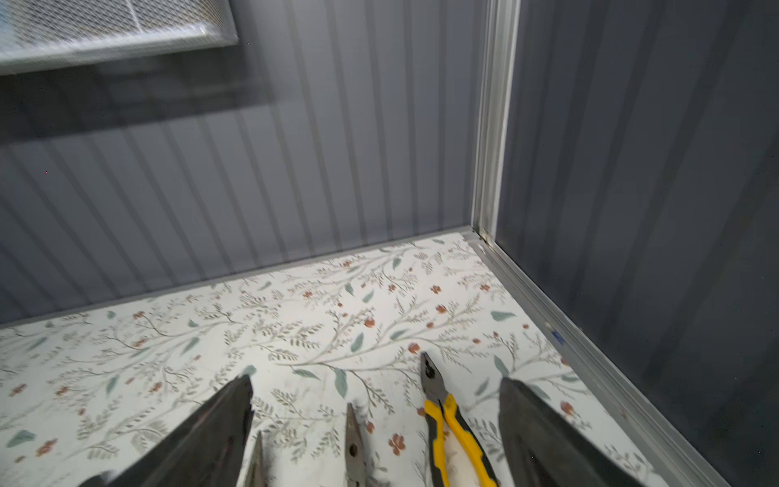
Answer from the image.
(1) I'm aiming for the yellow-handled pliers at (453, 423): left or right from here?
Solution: right
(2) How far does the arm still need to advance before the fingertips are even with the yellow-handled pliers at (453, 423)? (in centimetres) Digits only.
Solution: 10
